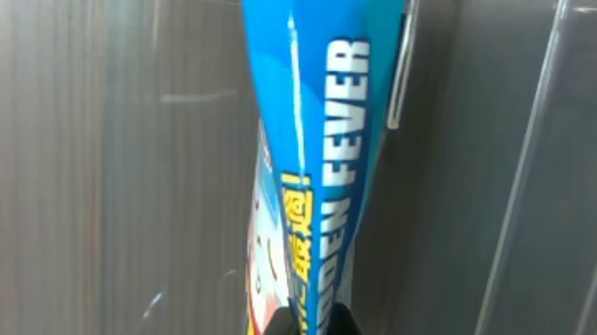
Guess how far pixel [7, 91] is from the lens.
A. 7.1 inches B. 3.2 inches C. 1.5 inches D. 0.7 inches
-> A. 7.1 inches
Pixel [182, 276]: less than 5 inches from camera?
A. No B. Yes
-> A. No
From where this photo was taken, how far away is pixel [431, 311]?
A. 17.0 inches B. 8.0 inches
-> B. 8.0 inches
